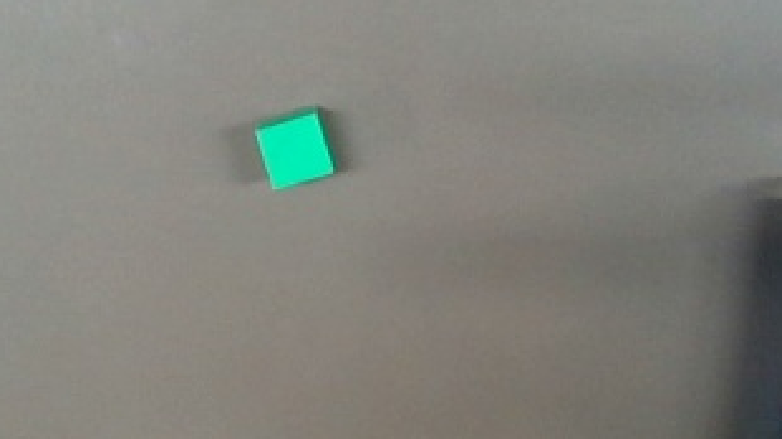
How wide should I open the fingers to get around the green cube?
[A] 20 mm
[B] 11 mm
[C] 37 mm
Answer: C
